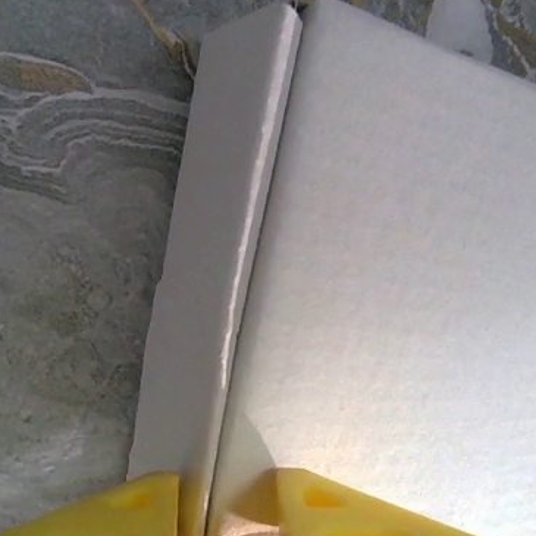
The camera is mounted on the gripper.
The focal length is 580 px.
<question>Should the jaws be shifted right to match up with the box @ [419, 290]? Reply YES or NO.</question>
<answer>YES</answer>
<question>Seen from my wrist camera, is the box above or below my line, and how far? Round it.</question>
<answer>Up: 3 cm</answer>
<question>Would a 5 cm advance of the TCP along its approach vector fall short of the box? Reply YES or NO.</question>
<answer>NO</answer>
